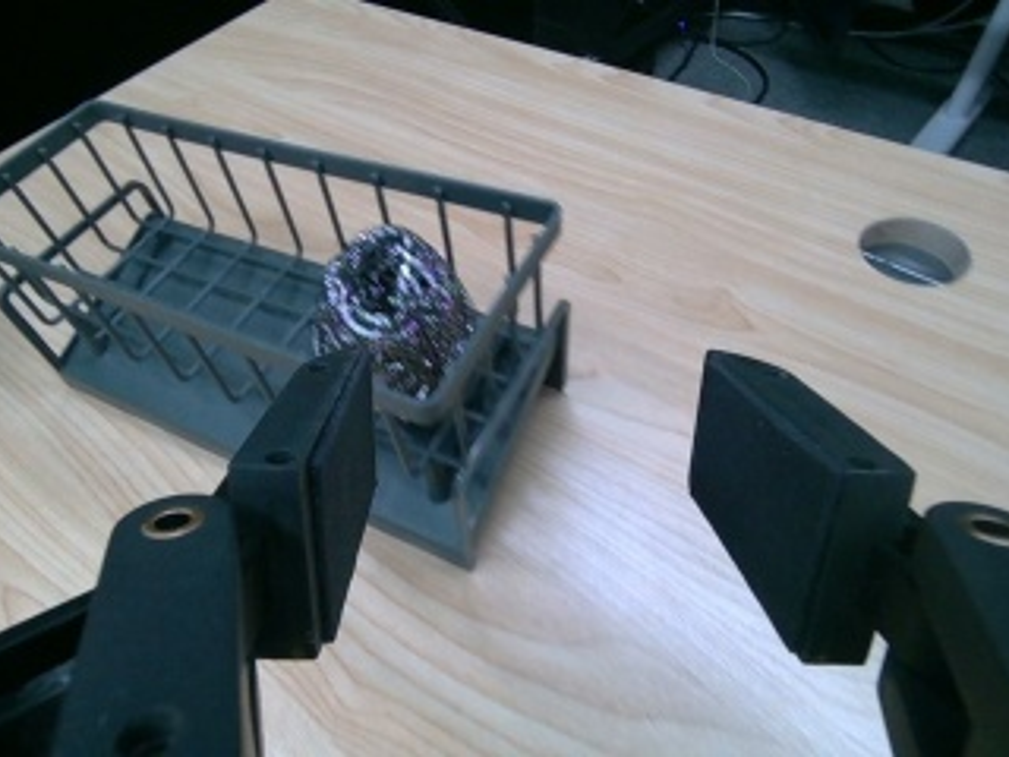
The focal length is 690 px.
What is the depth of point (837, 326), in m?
0.31
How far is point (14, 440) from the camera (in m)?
0.32
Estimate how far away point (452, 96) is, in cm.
46.6
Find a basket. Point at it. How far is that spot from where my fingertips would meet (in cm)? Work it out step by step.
Where the fingertips would meet: pixel (531, 430), depth ≈ 11.2 cm
Basket: pixel (156, 228), depth ≈ 33.7 cm
Ahead = object depth - fingertip depth = 33.7 - 11.2 = 22.5 cm
Right of the fingertips ≈ -16.7 cm
Down from the fingertips ≈ -8.3 cm
Straight-line distance = √(ahead² + right² + down²) = √(22.5² + (-16.7)² + (-8.3)²) = 29.2 cm
